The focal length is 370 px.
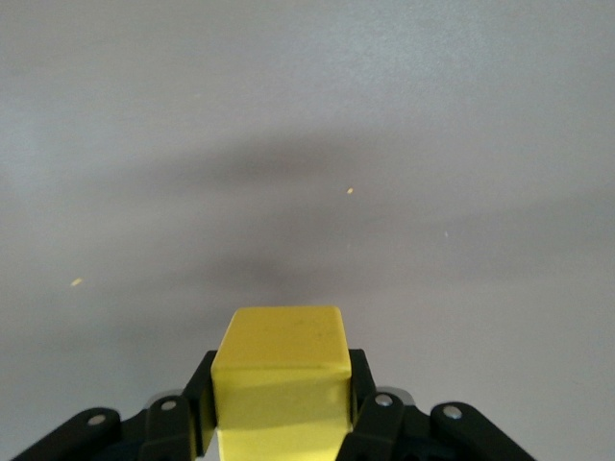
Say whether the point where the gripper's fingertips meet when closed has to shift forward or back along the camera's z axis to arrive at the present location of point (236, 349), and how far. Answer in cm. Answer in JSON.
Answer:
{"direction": "back", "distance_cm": 2.9}

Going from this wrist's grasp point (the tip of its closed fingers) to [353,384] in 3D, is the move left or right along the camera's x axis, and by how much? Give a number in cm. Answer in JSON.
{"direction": "right", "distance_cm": 2.6}

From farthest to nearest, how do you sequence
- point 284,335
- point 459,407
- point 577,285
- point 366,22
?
1. point 577,285
2. point 366,22
3. point 284,335
4. point 459,407

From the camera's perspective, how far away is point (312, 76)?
0.260m

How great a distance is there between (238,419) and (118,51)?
10.28 inches

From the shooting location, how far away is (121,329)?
0.340m

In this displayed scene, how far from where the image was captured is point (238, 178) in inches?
11.31

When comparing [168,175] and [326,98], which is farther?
[168,175]

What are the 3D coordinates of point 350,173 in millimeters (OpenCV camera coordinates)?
(30, -44, 281)

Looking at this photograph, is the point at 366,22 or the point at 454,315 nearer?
the point at 366,22

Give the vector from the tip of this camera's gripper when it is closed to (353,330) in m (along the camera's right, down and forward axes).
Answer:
(0.049, 0.027, 0.161)

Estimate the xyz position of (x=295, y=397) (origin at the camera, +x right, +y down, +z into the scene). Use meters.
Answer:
(-0.005, 0.055, 0.124)

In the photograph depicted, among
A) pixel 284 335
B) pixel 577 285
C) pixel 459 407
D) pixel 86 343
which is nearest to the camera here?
pixel 459 407

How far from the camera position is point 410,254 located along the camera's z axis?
0.299 meters

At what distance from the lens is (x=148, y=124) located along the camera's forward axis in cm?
27.8

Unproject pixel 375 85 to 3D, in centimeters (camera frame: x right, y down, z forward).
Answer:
(4.6, -10.2, 26.0)

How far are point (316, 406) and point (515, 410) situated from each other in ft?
1.012

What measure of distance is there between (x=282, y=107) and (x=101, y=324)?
0.840 ft

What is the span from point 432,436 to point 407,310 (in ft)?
0.714

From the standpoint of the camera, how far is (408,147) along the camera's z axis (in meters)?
0.272

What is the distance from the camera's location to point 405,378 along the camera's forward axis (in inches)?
13.34

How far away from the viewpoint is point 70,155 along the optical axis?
0.289 metres

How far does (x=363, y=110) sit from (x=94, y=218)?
233 mm

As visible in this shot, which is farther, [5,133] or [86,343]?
[86,343]

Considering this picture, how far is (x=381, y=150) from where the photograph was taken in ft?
0.899

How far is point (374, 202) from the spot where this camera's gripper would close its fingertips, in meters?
0.160

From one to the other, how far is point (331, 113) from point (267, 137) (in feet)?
0.163
